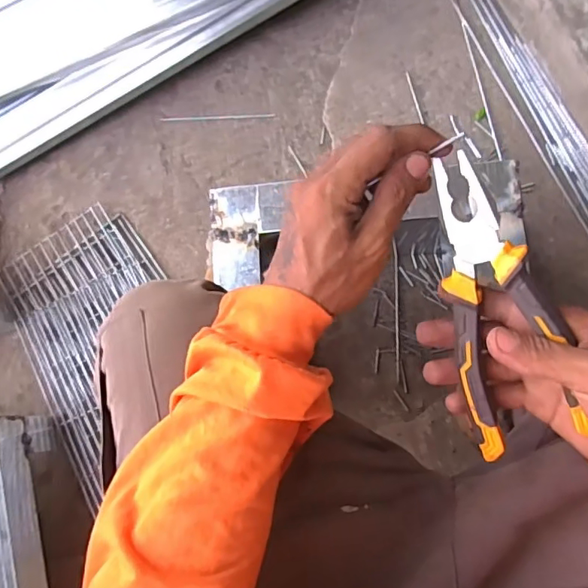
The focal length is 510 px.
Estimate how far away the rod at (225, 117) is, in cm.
90.1
